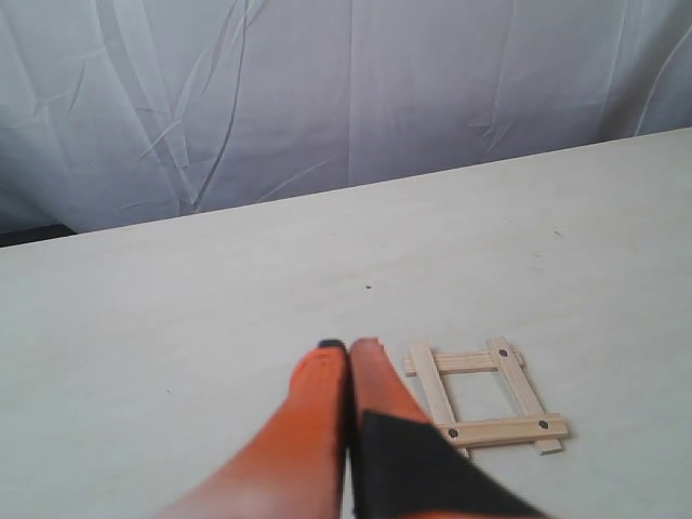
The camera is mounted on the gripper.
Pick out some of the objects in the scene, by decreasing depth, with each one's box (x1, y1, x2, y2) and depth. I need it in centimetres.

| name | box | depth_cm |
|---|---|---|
| white fabric sheet | [0, 0, 692, 231] | 69.0 |
| wooden square frame | [403, 337, 569, 456] | 42.8 |

